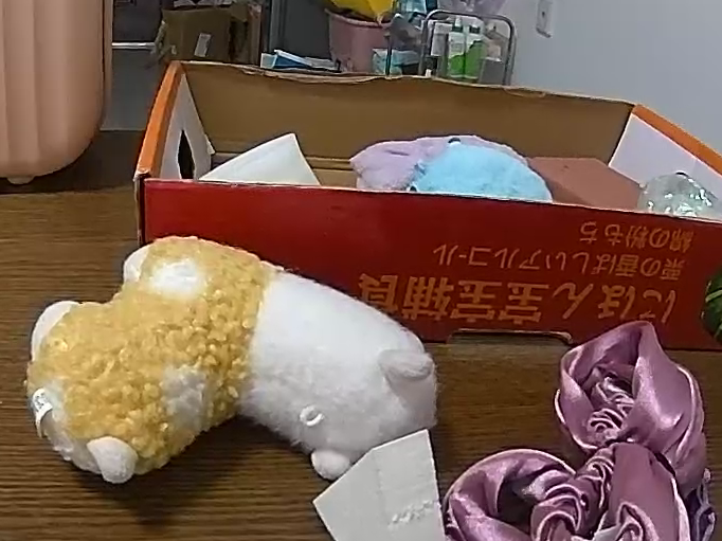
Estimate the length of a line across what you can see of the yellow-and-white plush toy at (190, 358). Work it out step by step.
Actual span: about 12.5 cm
Edges: (30, 362), (428, 354)
Span in the image = sqrt((428 - 30)^2 + (362 - 354)^2) = 398 px
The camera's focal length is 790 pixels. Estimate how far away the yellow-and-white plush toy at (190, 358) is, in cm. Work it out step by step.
Distance = focal length * actual span / span in the image = 790 * 12.5 / 398 = 24.8 cm
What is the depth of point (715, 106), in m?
1.13
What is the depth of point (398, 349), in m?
0.25
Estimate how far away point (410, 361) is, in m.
0.24
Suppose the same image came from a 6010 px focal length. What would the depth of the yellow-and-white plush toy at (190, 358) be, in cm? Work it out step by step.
Distance = focal length * actual span / span in the image = 6010 * 12.5 / 398 = 188.8 cm
